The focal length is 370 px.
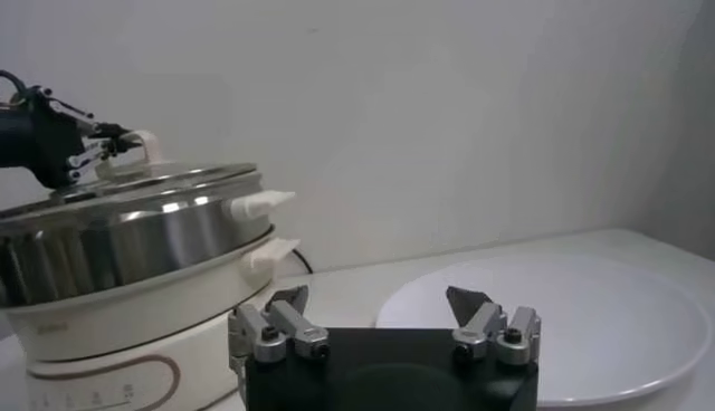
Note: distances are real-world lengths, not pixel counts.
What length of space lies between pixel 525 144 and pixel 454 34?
9.03 inches

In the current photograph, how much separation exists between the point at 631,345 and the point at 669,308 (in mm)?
68

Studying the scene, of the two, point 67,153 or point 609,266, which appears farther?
point 609,266

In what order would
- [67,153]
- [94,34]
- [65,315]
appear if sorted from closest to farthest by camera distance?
[65,315] → [67,153] → [94,34]

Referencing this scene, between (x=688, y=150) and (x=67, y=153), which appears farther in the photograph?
(x=688, y=150)

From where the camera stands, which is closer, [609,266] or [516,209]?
[609,266]

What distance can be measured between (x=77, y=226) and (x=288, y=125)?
1.286ft

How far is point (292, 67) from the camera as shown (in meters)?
0.620

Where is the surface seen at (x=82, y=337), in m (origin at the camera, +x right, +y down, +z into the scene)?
(-0.245, 0.115, 0.318)

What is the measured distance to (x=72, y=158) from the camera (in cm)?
35.7

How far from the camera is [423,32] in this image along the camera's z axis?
60.0 cm

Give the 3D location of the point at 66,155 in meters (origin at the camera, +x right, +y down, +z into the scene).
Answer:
(-0.288, -0.050, 0.353)

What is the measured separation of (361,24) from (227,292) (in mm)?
466

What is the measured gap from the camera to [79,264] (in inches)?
12.06

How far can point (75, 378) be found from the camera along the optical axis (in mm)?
318

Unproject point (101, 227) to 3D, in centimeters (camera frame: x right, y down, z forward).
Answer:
(-22.1, 1.7, 30.8)

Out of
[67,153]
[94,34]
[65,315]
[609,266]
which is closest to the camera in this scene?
[65,315]

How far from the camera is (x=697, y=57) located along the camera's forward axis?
0.614m

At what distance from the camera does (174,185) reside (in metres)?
0.343

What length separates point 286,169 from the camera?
66.4 cm

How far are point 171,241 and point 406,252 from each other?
0.462 m

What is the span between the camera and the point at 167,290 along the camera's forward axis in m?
0.337

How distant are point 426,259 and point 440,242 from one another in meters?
0.043
